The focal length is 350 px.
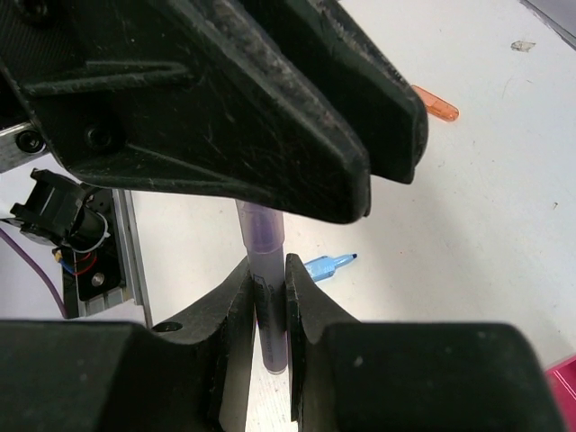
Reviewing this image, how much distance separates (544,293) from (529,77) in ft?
1.038

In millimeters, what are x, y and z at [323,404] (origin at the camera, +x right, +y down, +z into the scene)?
(4, 22, 42)

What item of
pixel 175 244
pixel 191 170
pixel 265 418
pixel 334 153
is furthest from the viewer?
pixel 175 244

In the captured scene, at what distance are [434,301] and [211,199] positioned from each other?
337 mm

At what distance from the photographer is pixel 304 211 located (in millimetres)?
75

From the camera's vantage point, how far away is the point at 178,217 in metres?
0.532

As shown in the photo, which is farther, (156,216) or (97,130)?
(156,216)

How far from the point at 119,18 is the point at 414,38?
62.0cm

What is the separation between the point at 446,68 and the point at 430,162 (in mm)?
173

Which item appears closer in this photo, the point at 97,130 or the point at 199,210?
the point at 97,130

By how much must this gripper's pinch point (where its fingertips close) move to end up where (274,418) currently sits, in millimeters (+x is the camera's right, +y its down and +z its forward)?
(-10, 206, 243)

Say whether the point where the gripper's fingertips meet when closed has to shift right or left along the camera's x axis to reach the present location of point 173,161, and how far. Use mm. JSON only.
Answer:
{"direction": "left", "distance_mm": 24}

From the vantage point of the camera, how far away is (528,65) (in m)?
0.511

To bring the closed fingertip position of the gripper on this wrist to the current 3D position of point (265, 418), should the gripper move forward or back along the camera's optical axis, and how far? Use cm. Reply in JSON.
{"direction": "forward", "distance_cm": 24.6}

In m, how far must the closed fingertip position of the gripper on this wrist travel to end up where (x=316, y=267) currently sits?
0.299

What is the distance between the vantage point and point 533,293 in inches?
15.31

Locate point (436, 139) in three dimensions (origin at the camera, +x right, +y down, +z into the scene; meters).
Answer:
(0.209, -0.114, 0.493)

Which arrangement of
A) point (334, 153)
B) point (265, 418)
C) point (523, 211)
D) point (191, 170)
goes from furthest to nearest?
1. point (523, 211)
2. point (265, 418)
3. point (191, 170)
4. point (334, 153)

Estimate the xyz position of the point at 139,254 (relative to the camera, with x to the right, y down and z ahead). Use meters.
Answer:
(-0.220, 0.049, 0.520)

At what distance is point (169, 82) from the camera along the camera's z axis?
0.075 m

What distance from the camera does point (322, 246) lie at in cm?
46.5

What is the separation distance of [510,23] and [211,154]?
0.662m

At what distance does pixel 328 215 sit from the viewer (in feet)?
0.235

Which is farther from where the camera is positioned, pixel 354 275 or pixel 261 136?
pixel 354 275

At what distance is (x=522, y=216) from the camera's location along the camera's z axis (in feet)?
1.396

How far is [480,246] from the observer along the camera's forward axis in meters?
0.422

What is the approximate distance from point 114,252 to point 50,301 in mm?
123
